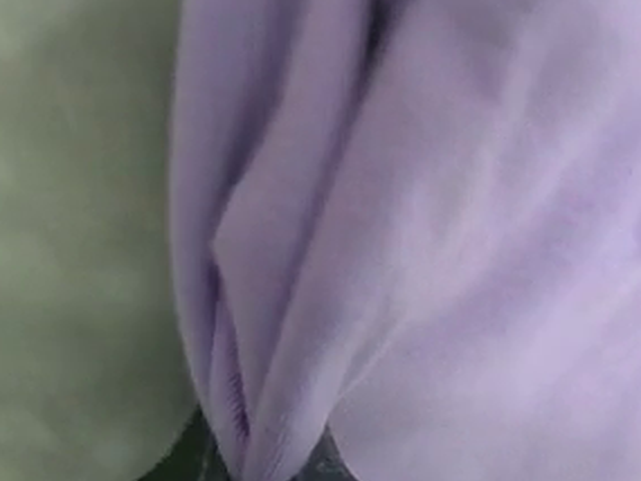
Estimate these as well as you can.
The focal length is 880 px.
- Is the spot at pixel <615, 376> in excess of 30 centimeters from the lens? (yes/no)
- no
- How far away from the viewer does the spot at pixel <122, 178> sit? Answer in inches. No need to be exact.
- roughly 7 inches
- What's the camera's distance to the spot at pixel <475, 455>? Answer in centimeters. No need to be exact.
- roughly 22 centimeters
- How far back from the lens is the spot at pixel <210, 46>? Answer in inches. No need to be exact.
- roughly 6 inches
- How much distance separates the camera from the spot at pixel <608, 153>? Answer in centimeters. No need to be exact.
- roughly 20 centimeters
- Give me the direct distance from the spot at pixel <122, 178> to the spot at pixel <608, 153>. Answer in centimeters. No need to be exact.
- roughly 11 centimeters
